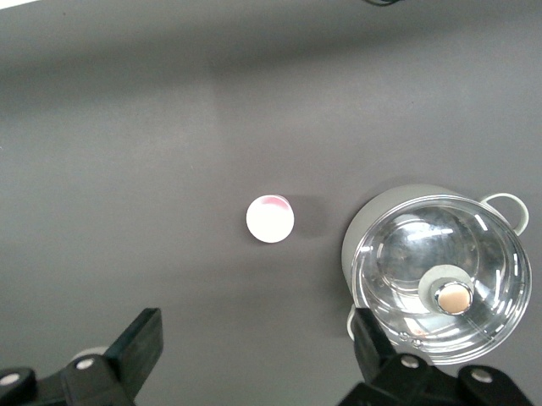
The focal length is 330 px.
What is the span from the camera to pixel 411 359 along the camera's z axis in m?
0.106

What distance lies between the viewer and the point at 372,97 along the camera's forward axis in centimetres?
55.7

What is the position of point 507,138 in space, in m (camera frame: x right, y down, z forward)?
(0.392, -0.111, 0.543)

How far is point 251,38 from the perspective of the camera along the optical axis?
56.4 centimetres

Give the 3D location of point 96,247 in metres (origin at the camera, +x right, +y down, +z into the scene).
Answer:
(-0.356, 0.087, 0.658)

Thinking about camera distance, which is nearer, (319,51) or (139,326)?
(139,326)

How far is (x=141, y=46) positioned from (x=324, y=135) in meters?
0.368

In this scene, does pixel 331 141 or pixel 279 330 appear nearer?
pixel 331 141

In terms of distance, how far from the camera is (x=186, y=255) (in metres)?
0.639

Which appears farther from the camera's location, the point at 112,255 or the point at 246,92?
the point at 112,255

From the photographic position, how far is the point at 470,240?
20.59 inches

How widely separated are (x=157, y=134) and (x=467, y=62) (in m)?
0.549

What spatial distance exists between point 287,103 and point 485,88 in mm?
328

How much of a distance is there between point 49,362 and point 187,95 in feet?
2.136

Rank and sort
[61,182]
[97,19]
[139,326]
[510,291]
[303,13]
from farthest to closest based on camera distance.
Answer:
[61,182]
[97,19]
[303,13]
[510,291]
[139,326]

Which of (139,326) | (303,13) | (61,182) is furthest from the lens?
(61,182)

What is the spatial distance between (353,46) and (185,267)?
507 millimetres

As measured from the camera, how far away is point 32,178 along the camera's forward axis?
0.650m

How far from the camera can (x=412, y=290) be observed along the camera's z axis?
551mm

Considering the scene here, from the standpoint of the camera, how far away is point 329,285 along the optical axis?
0.617 m

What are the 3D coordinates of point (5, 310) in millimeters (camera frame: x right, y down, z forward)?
(-579, 231, 703)

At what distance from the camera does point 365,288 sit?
0.484 m

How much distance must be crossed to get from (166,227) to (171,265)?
0.077m
